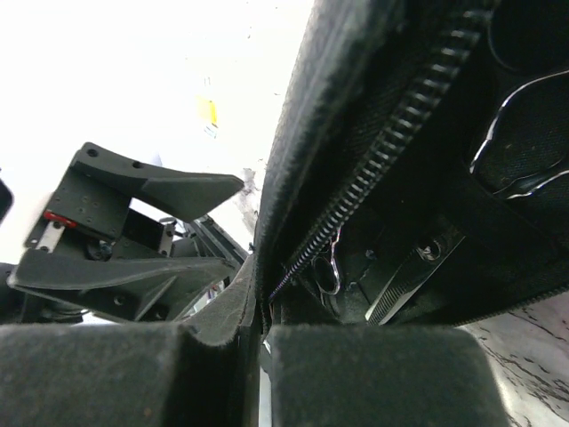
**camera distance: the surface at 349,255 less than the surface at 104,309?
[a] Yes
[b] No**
a

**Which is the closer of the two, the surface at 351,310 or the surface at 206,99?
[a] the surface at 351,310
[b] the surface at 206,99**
a

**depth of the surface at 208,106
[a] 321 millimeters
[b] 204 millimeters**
a

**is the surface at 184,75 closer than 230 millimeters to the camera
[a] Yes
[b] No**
b

